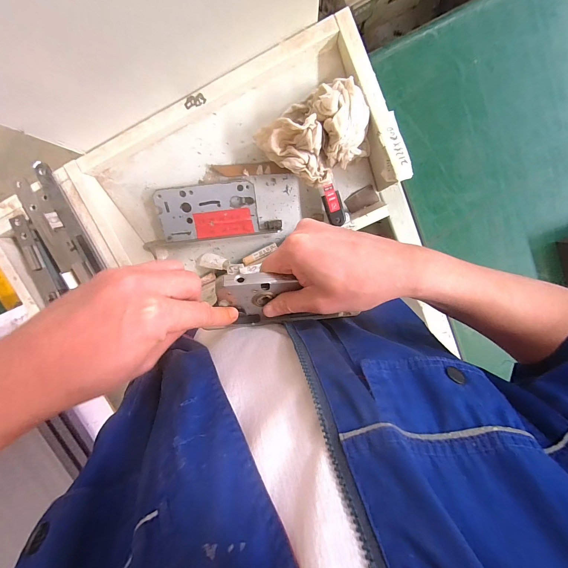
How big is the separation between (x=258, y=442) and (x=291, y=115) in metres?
0.371

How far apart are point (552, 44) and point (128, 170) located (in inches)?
31.73

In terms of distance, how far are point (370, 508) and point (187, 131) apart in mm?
431

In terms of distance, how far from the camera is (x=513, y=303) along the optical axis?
0.707 feet

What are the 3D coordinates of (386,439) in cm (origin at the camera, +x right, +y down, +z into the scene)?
(5.6, 8.5, 15.2)

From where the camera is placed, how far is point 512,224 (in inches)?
23.72

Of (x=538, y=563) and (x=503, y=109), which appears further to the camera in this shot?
(x=503, y=109)

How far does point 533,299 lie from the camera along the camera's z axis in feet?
0.714

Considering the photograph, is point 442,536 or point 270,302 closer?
point 442,536

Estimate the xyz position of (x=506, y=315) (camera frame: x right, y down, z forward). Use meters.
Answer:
(0.174, 0.024, 0.218)

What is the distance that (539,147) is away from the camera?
0.566m

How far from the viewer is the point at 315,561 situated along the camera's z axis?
127mm

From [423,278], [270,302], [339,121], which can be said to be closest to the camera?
[423,278]

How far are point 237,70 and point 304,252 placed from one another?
26.6 centimetres

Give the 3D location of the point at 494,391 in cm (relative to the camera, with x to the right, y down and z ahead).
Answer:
(14.5, 7.4, 19.1)

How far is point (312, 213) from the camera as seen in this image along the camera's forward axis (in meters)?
0.434

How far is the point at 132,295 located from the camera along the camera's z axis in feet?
0.593

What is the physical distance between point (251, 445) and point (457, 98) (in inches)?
27.82

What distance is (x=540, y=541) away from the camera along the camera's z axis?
0.126m

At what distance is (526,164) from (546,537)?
68.5cm

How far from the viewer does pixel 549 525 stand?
0.129 meters

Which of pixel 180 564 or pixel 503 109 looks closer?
pixel 180 564

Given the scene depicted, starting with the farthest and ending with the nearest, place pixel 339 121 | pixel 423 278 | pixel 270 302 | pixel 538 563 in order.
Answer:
pixel 339 121 → pixel 270 302 → pixel 423 278 → pixel 538 563
